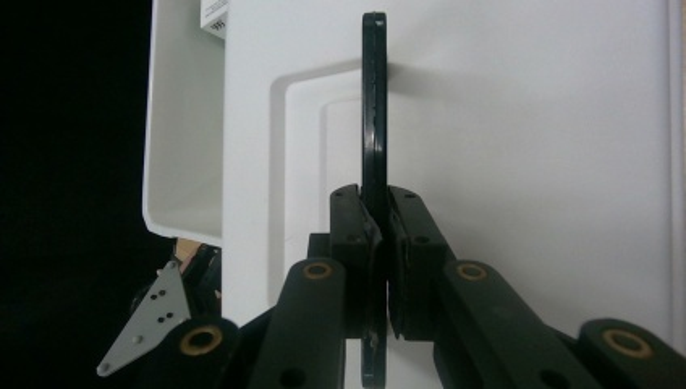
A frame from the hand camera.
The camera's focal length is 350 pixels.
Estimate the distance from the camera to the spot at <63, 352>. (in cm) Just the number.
95.3
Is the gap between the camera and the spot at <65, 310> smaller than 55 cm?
No
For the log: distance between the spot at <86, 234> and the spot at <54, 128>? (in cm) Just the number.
28.9
